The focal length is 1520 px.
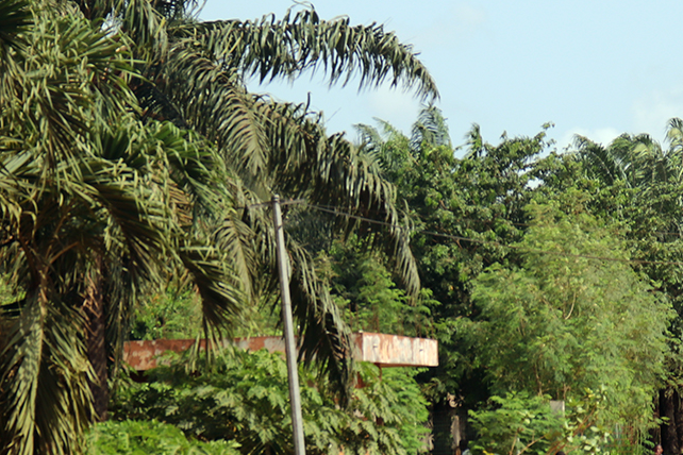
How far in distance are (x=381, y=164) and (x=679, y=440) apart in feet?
75.0

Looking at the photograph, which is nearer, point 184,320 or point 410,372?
point 410,372

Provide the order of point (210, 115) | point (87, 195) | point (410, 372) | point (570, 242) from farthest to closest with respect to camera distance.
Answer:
point (570, 242), point (410, 372), point (210, 115), point (87, 195)

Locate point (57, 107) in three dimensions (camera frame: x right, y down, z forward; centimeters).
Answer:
(-208, -88, 1108)

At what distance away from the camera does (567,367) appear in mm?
34080

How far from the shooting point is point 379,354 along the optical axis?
88.8ft

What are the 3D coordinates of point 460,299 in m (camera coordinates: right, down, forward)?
(3.17, 1.93, 40.87)

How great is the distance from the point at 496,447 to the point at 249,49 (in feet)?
46.0

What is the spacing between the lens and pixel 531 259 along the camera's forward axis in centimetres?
3742

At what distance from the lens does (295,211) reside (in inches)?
1429

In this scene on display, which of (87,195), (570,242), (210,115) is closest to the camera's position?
(87,195)

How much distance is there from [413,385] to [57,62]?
57.7 feet

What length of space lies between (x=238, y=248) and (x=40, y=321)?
8303 mm

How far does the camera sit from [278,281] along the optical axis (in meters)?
21.8

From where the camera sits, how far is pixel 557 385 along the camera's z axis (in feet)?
114

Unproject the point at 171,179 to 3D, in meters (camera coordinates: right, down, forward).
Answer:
(-1.50, -0.43, 13.37)

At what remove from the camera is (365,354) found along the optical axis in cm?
2604

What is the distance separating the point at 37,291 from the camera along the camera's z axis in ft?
39.3

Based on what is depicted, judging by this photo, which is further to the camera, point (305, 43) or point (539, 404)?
point (539, 404)

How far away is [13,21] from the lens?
33.3ft

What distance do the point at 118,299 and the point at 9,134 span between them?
5135mm

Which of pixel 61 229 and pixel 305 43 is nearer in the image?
pixel 61 229

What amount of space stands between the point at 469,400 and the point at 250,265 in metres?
20.4
